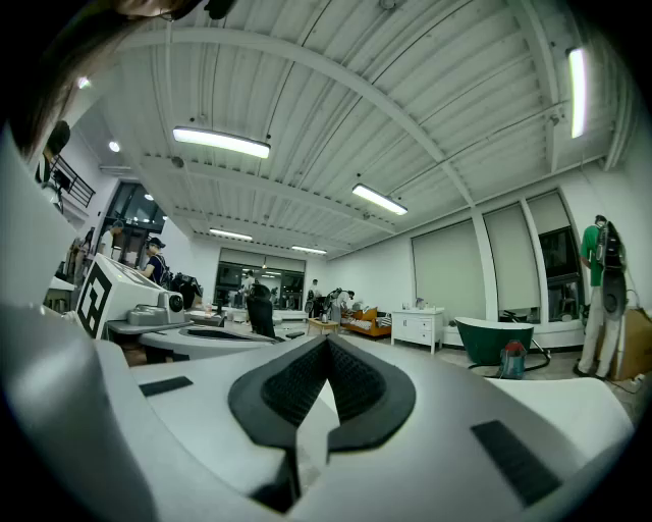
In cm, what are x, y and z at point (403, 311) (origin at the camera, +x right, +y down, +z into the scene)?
(157.0, 108.8, 292.3)

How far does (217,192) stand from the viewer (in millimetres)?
2594

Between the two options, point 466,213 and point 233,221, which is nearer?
point 466,213

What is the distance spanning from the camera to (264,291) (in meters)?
1.52

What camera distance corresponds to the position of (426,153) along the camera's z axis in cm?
164.8

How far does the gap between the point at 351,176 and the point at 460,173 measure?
1807 millimetres

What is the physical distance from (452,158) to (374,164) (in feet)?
3.52

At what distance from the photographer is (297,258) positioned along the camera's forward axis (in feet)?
20.04

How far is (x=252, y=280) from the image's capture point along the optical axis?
4.88m

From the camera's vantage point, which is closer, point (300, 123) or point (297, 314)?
point (300, 123)

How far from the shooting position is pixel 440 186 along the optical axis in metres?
2.20

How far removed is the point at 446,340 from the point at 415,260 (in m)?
1.95

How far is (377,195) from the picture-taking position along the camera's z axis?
2.18 m

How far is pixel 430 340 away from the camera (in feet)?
7.62

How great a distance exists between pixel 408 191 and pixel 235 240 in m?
5.64

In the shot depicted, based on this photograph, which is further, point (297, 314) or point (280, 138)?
point (297, 314)

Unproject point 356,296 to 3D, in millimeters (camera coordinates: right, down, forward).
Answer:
(935, 1251, 5070)

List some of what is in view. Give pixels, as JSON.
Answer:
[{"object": "dark green tub", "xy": [500, 342]}]
